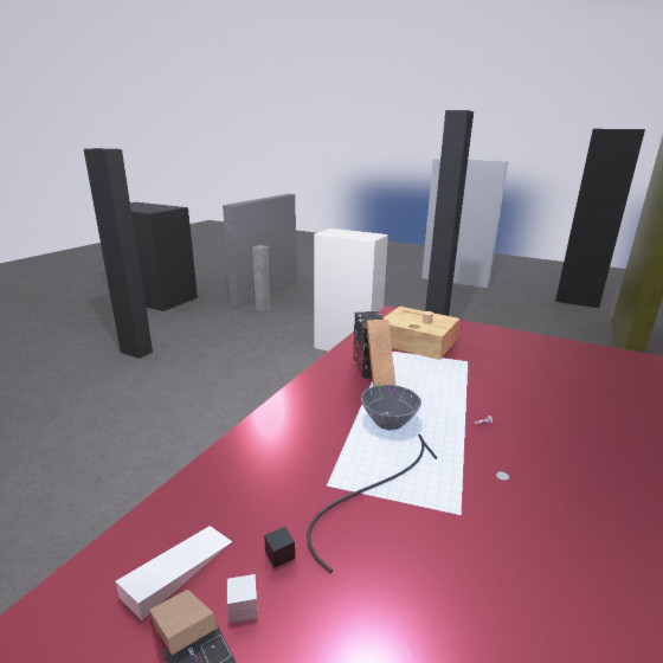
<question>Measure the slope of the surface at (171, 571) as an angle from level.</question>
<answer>12 deg</answer>
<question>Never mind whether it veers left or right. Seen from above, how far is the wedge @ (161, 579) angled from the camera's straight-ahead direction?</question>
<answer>35 deg</answer>
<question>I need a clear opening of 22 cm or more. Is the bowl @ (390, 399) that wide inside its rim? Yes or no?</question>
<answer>No</answer>
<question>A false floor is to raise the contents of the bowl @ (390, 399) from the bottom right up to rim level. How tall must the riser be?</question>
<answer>5 cm</answer>
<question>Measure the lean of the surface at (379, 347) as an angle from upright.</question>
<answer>36 deg</answer>
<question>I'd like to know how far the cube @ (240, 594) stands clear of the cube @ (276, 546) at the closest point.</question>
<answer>4 cm</answer>
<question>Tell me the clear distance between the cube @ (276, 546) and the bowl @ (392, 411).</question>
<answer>29 cm</answer>
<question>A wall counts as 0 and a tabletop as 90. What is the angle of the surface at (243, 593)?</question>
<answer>89 deg</answer>
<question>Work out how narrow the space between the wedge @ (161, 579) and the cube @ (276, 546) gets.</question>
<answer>5 cm</answer>
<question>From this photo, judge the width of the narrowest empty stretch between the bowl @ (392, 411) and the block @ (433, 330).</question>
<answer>27 cm</answer>
